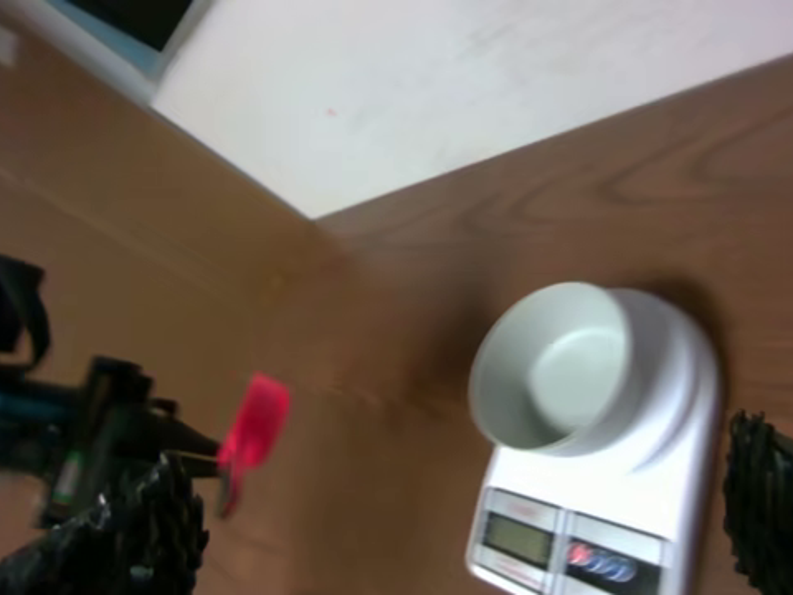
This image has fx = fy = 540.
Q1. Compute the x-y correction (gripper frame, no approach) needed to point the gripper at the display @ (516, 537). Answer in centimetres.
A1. Right 5.0 centimetres, down 23.7 centimetres

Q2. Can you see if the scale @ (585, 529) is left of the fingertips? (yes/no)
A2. No

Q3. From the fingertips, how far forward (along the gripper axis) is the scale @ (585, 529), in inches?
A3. 6.8 inches

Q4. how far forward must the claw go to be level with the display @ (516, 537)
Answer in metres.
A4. 0.196 metres

